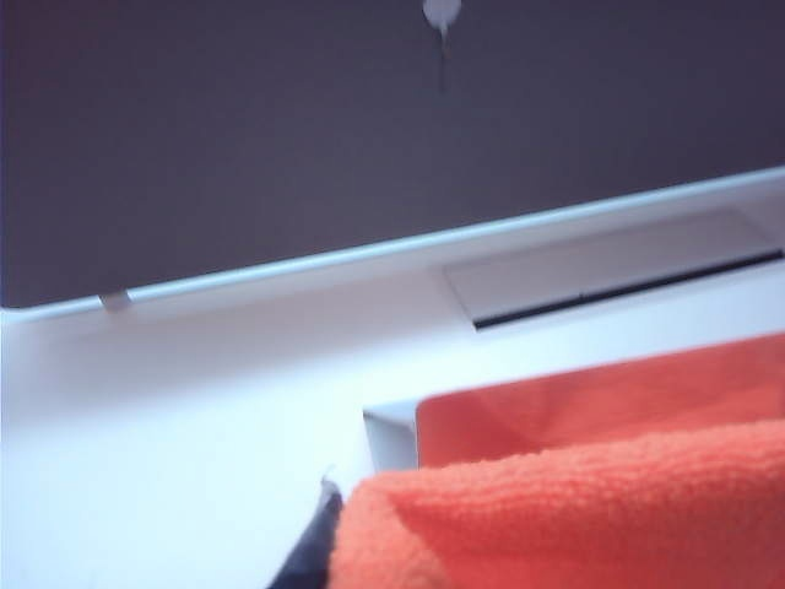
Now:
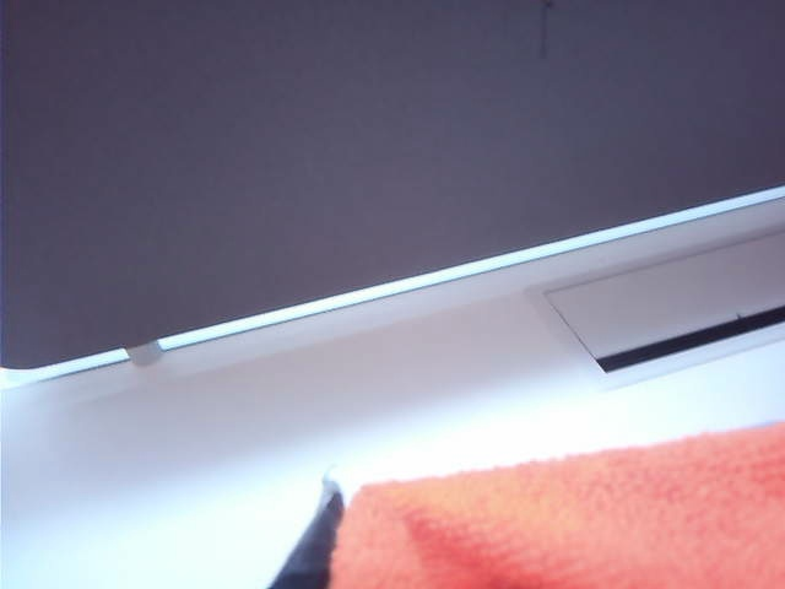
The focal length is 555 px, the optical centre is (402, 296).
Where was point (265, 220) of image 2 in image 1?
[222, 201]
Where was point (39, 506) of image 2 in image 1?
[36, 416]
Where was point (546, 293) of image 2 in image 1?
[445, 269]
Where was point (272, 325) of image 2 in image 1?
[224, 285]
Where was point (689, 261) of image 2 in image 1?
[555, 250]
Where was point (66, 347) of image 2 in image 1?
[53, 295]
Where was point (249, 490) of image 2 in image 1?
[205, 406]
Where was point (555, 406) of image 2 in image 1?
[438, 353]
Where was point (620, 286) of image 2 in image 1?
[500, 266]
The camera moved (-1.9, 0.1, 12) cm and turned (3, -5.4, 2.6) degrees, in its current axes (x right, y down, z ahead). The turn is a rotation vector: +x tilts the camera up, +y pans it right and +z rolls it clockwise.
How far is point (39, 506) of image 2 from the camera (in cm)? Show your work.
Same point in image 1: (36, 416)
Lens distortion: small
Without the rotation = (36, 416) rotated by (-3, 5.4, -2.6) degrees = (109, 454)
Disparity in x = 109 − 39 = 70 px
Pixels from centre = 109 − 402 = -293 px
Depth = (focal length × move right − pixels from centre × move ahead) ÷ disparity = (555 × (-1.9) − (-293) × 12) ÷ 70 = (-1054.5 − (-3516)) ÷ 70 = 2461.5 ÷ 70 = 35.2 cm
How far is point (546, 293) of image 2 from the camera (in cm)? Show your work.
Same point in image 1: (445, 269)
Lens distortion: small
Without the rotation = (445, 269) rotated by (-3, 5.4, -2.6) degrees = (497, 295)
Disparity in x = 497 − 546 = -49 px
Pixels from centre = 497 − 402 = 95 px
Depth = (focal length × move right − pixels from centre × move ahead) ÷ disparity = (555 × (-1.9) − 95 × 12) ÷ (-49) = (-1054.5 − 1140) ÷ (-49) = -2194.5 ÷ (-49) = 44.8 cm
